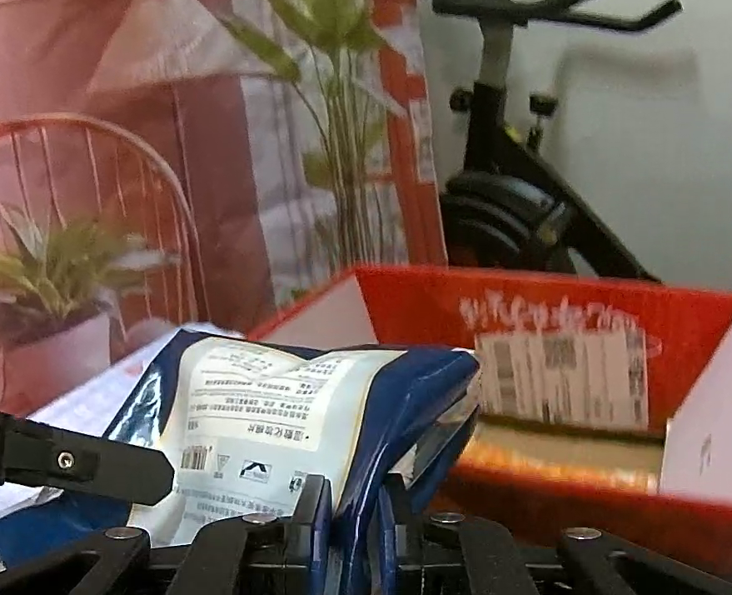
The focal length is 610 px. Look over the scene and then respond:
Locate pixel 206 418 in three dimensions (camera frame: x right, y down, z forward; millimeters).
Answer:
(-48, 36, 180)

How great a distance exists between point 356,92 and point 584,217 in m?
0.461

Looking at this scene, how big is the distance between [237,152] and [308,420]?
0.715 metres

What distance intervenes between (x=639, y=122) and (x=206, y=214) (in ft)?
2.998

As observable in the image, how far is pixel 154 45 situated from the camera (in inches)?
27.39

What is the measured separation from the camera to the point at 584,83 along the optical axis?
1.247m

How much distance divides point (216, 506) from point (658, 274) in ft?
4.203

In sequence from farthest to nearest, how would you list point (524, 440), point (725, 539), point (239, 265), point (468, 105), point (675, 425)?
point (468, 105), point (239, 265), point (524, 440), point (675, 425), point (725, 539)

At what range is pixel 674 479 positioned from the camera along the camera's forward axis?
0.329m

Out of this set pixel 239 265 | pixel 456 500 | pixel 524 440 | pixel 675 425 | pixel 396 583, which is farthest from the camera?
pixel 239 265

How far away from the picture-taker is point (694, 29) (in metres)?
1.039

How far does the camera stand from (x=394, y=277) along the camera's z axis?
48.0 cm

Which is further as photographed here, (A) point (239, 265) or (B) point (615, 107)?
(B) point (615, 107)

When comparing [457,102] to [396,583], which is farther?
[457,102]

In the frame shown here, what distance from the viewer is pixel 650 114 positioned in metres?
1.162

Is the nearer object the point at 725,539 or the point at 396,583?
the point at 396,583

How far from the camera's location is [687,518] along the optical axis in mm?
194

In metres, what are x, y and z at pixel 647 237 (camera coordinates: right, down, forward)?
(0.608, -0.138, 1.244)

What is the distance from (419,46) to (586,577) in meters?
1.078

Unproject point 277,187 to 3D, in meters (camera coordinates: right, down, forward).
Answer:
(-0.126, -0.159, 0.881)

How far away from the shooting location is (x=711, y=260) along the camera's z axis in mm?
1156

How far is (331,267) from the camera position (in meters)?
0.982

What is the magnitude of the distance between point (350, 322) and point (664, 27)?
104.1cm
